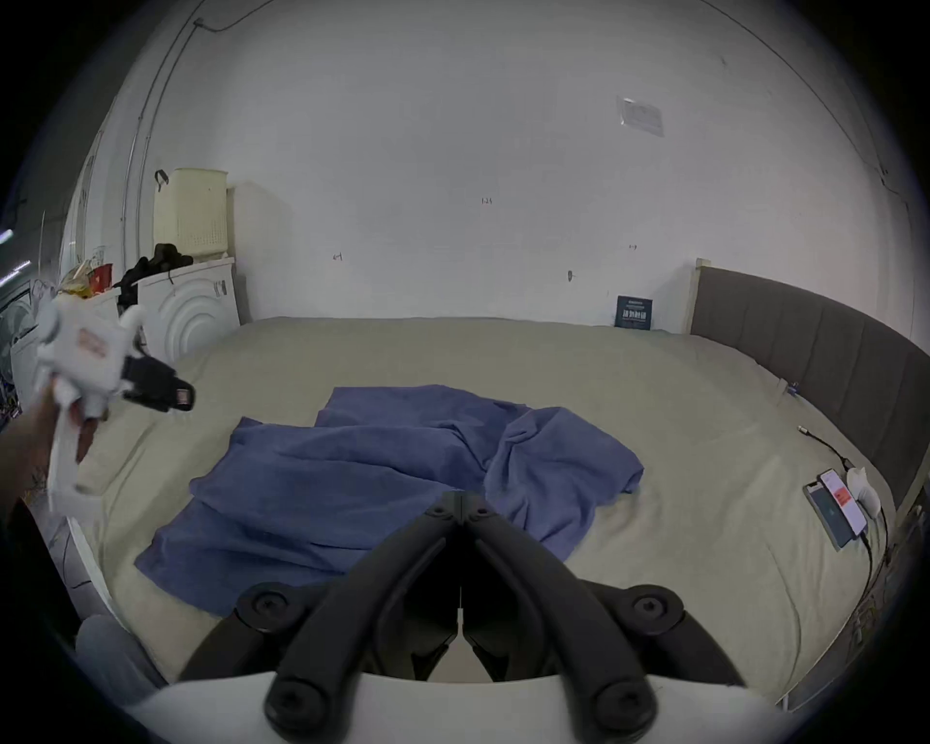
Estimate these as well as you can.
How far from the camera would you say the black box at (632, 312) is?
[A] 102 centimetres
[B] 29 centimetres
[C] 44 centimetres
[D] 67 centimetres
A
